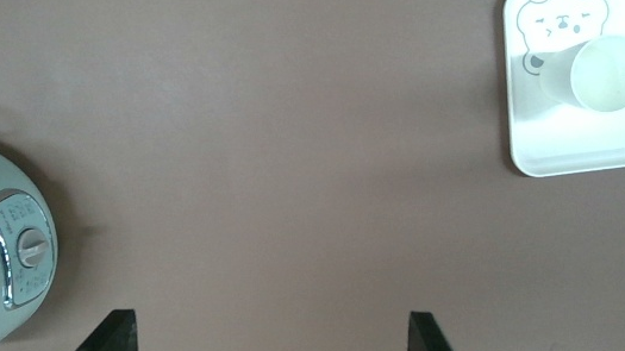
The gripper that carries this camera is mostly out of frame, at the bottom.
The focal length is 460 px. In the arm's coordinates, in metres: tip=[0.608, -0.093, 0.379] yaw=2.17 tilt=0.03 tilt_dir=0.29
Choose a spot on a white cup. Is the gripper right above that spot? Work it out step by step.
White cup: pixel (600, 74)
Where the gripper would land: (296, 176)
Error right in the picture ≈ 0.304 m
Error up in the picture ≈ 0.110 m
Picture right, in the arm's axes = (cos(yaw), sin(yaw)) = (cos(2.17), sin(2.17)) = (-0.564, 0.826)
Picture up, in the arm's axes = (-sin(yaw), cos(yaw)) = (-0.826, -0.564)
Move = error right * picture right + error up * picture up = 0.304 * (-0.564, 0.826) + 0.110 * (-0.826, -0.564) = (-0.262, 0.189) m
Target = tip + move = (0.608, -0.093) + (-0.262, 0.189) = (0.346, 0.096) m
Distance to move = sqrt((-0.262)^2 + 0.189^2) = 0.323 m
Lined up (within 0.02 m)? 0.323 >= 0.02, so no
